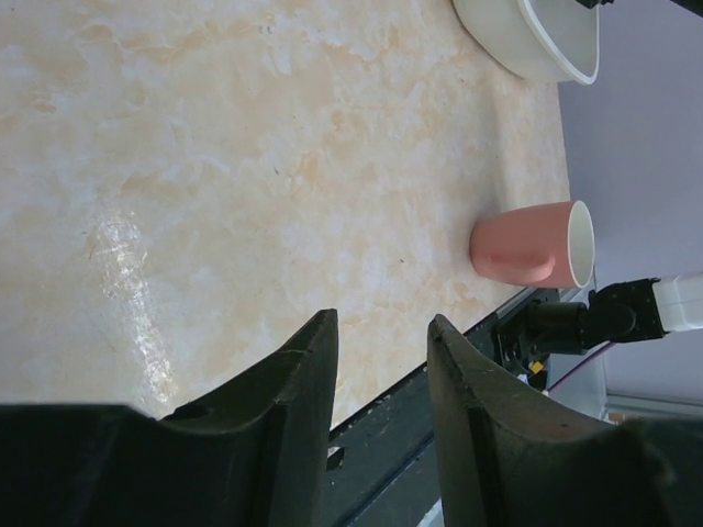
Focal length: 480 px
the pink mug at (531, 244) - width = 7.3 cm.
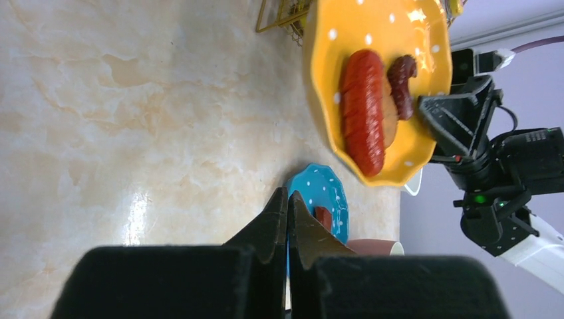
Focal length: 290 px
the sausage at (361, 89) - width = 2.8 cm.
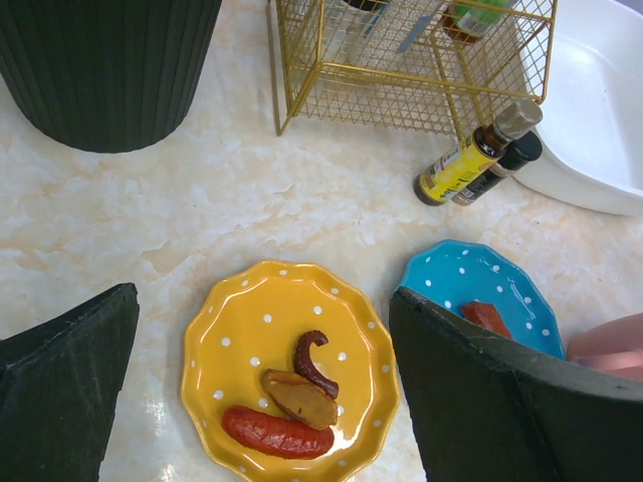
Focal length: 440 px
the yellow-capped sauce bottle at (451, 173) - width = 3.6 cm.
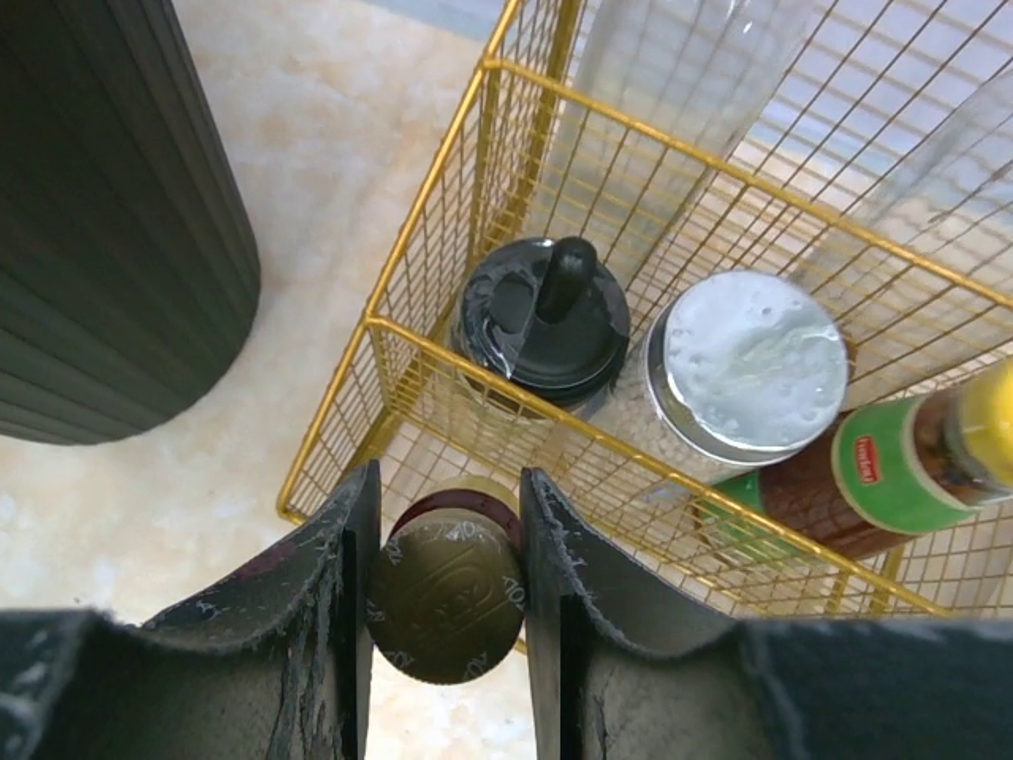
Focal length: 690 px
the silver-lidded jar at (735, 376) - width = 5.7 cm.
